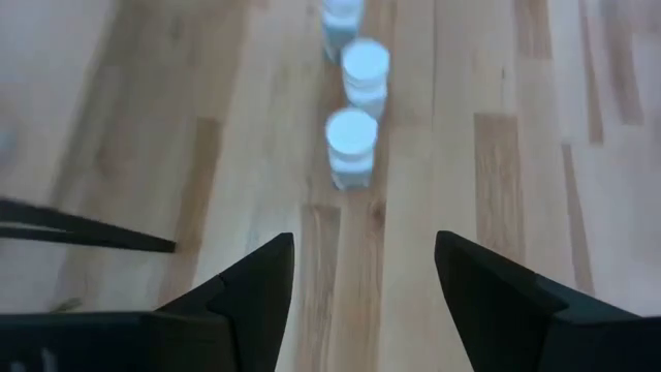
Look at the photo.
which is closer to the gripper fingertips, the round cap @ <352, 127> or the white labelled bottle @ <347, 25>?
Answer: the round cap
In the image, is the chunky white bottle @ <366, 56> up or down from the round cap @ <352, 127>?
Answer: up
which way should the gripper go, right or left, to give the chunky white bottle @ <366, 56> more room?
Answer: left
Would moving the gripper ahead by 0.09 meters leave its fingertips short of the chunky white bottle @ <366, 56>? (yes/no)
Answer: yes
